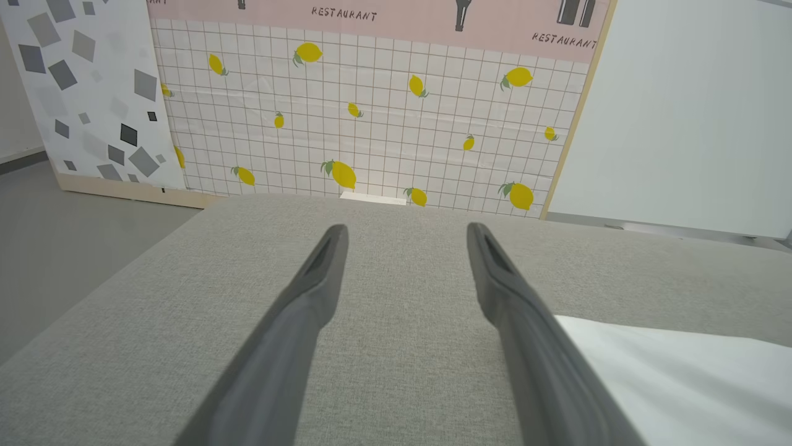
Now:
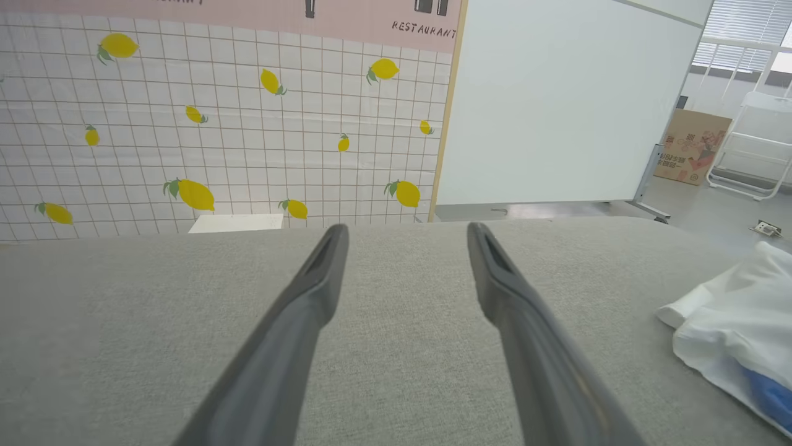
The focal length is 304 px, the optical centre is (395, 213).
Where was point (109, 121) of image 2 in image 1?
[293, 110]
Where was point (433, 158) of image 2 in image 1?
[553, 165]
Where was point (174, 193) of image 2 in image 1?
[328, 171]
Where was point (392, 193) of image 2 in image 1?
[506, 194]
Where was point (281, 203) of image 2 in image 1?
[406, 190]
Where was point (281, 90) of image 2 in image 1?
[423, 93]
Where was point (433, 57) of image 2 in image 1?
[569, 67]
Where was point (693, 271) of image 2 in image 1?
out of view
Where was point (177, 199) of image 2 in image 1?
[329, 176]
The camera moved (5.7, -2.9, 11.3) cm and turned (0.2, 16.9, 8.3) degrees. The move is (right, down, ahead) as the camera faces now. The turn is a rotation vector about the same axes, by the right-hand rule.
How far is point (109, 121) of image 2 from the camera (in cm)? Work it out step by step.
Same point in image 1: (293, 110)
Lens distortion: too large to triangulate
Depth by eye ≈ 68.7 cm
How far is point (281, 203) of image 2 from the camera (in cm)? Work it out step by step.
Same point in image 1: (406, 190)
Lens distortion: small
Without the rotation = (406, 190) rotated by (-0.2, -16.9, -8.3) degrees = (311, 196)
Disparity in x = 311 - 281 = 30 px
Pixels from centre = 311 - 395 = -84 px
Depth = (focal length · move right - pixels from centre · move ahead) / disparity = (304 · 5.7 - (-84) · 11.3) / 30 = (1732.8 - (-949.2)) / 30 = 2682 / 30 = 89.4 cm
